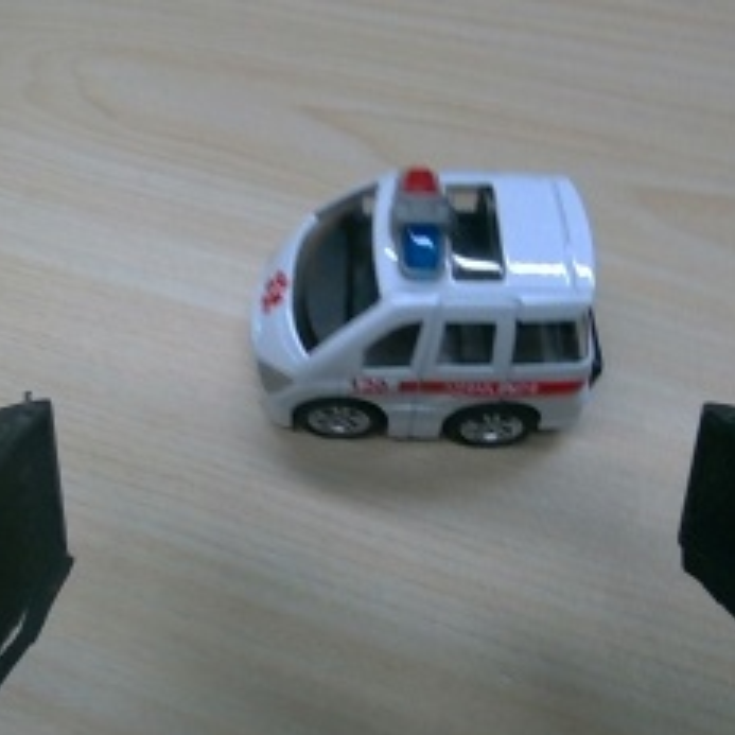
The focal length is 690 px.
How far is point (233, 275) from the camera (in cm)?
15.9
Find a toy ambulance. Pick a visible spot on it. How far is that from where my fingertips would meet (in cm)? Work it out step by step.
Where the fingertips would meet: at (362, 421), depth ≈ 11.2 cm
Toy ambulance: at (427, 342), depth ≈ 11.3 cm
Forward = object depth − fingertip depth = 11.3 − 11.2 = 0.1 cm
Right of the fingertips ≈ 1.1 cm
Down from the fingertips ≈ -1.3 cm
Total distance = √(forward² + right² + down²) = √(0.1² + 1.1² + (-1.3)²) = 1.7 cm
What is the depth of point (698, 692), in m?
0.113
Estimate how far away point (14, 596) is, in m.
0.074
